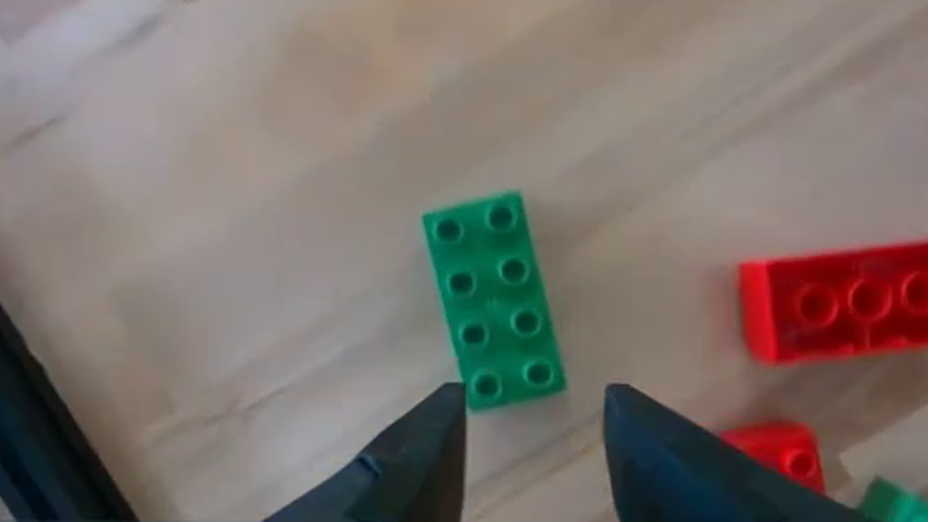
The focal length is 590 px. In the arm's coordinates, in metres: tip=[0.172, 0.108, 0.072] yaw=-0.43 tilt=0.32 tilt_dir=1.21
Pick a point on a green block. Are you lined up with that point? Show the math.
Green block: pixel (490, 285)
Spot straight below the gripper: (532, 368)
Offset right in the image: about -0.012 m
Offset up in the image: about 0.024 m
Image right, in the arm's axes = (cos(yaw), sin(yaw)) = (cos(-0.43), sin(-0.43)) = (0.909, -0.417)
Image up, in the arm's axes = (-sin(yaw), cos(yaw)) = (0.417, 0.909)
Move = offset right * image right + offset up * image up = -0.012 * (0.909, -0.417) + 0.024 * (0.417, 0.909) = (-0.001, 0.027) m
Goal = tip + move = (0.172, 0.108) + (-0.001, 0.027) = (0.171, 0.135) m
Length of the move = sqrt((-0.001)^2 + 0.027^2) = 0.027 m
Lined up (within 0.02 m)? 0.027 >= 0.02, so no
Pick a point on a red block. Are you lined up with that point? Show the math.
Red block: pixel (836, 305)
Spot straight below the gripper: (532, 368)
Offset right in the image: about 0.091 m
Offset up in the image: about 0.018 m
Image right, in the arm's axes = (cos(yaw), sin(yaw)) = (cos(-0.43), sin(-0.43)) = (0.909, -0.417)
Image up, in the arm's axes = (-sin(yaw), cos(yaw)) = (0.417, 0.909)
Move = offset right * image right + offset up * image up = 0.091 * (0.909, -0.417) + 0.018 * (0.417, 0.909) = (0.090, -0.022) m
Goal = tip + move = (0.172, 0.108) + (0.090, -0.022) = (0.262, 0.086) m
Length of the move = sqrt(0.090^2 + (-0.022)^2) = 0.093 m
Lined up (within 0.02 m)? 0.093 >= 0.02, so no
